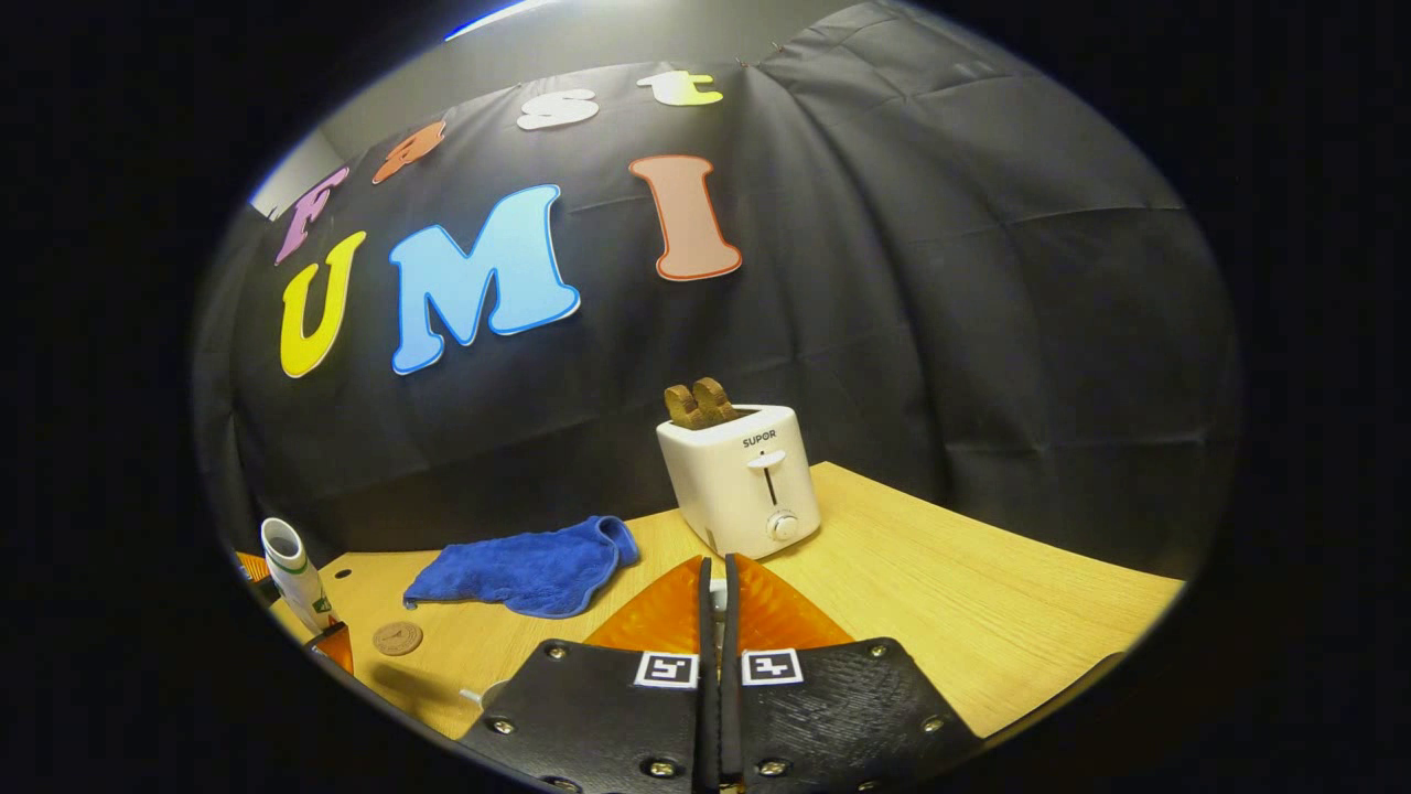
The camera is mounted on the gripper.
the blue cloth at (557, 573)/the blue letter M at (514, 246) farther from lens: the blue letter M
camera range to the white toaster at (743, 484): 31.6 centimetres
